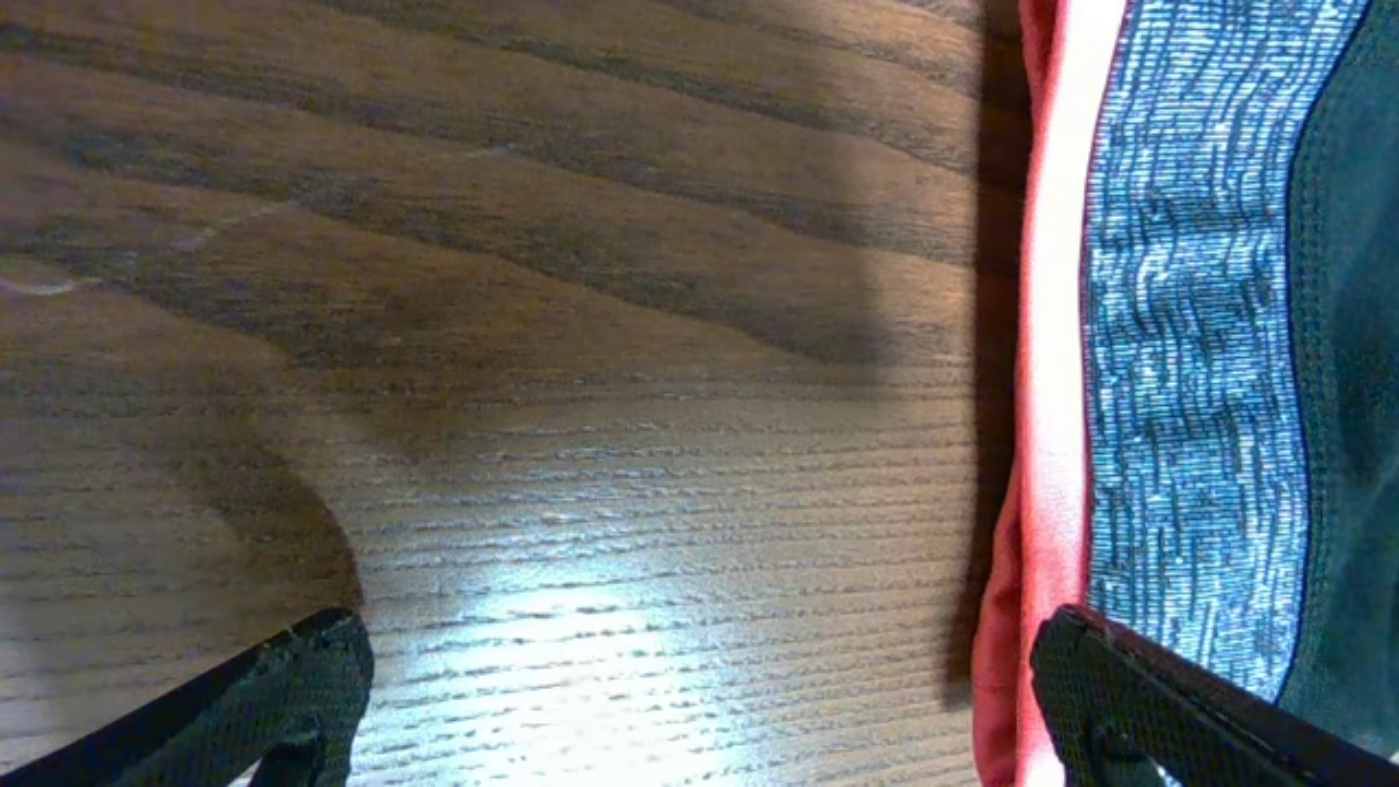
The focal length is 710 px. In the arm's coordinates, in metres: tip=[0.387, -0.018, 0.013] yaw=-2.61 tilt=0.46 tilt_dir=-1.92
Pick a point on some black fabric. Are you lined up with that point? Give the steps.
Black fabric: at (1343, 197)
Spot straight below the gripper: (650, 577)
Gap right in the image ≈ 0.141 m
Gap up in the image ≈ 0.067 m
Image right, in the arm's axes = (cos(yaw), sin(yaw)) = (cos(-2.61), sin(-2.61)) = (-0.862, -0.507)
Image up, in the arm's axes = (-sin(yaw), cos(yaw)) = (0.507, -0.862)
Move = gap right × image right + gap up × image up = 0.141 × (-0.862, -0.507) + 0.067 × (0.507, -0.862) = (-0.088, -0.129) m
Goal = tip + move = (0.387, -0.018) + (-0.088, -0.129) = (0.299, -0.147) m
Distance to move = √((-0.088)² + (-0.129)²) = 0.156 m
Lined up (within 0.02 m)? 0.156 ≥ 0.02, so no
